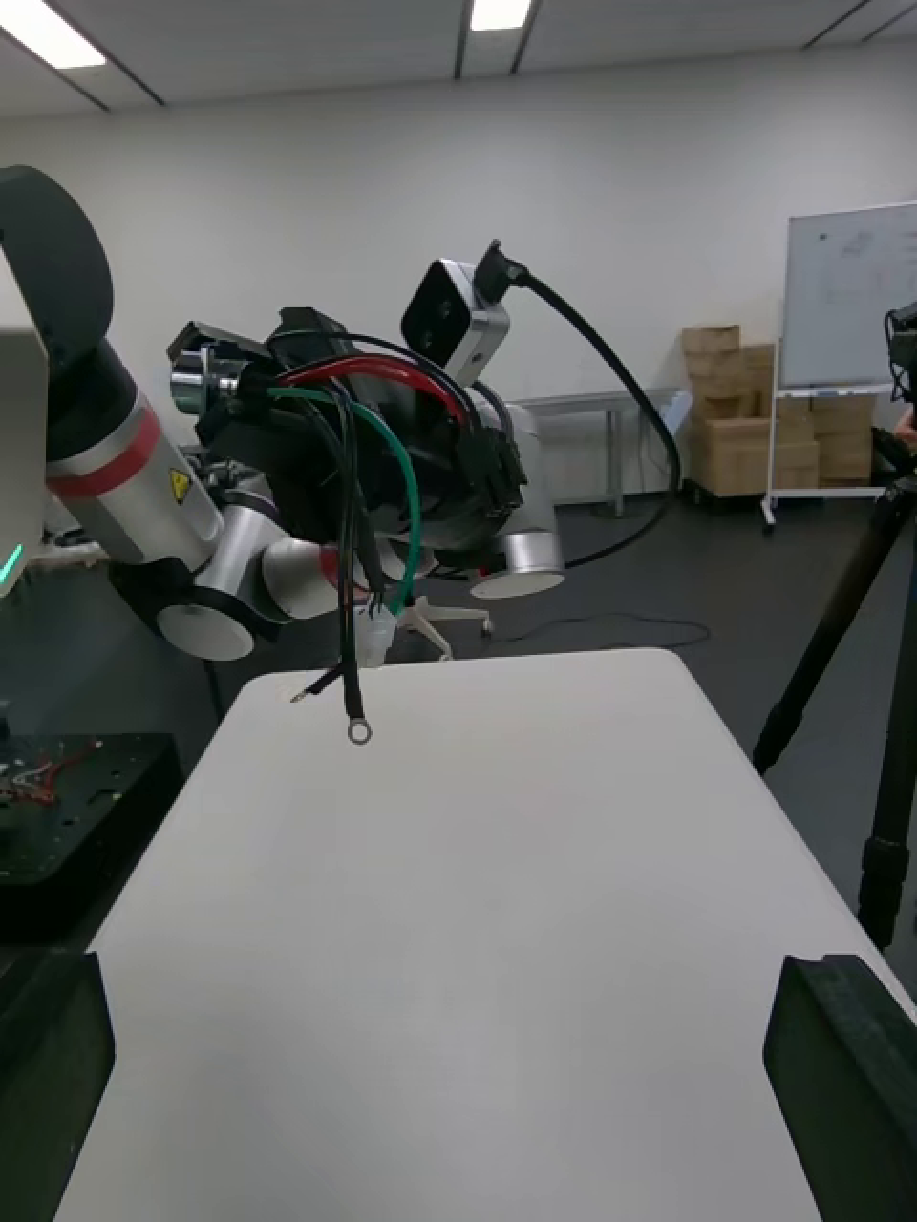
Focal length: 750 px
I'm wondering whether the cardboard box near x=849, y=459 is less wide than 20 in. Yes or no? Yes.
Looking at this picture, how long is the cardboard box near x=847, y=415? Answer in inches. It measures roughly 14.4 in.
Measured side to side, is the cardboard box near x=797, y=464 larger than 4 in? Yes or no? Yes.
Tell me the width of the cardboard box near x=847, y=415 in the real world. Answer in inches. I'd put it at 8.8 in.
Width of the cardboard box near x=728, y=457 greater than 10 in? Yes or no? Yes.
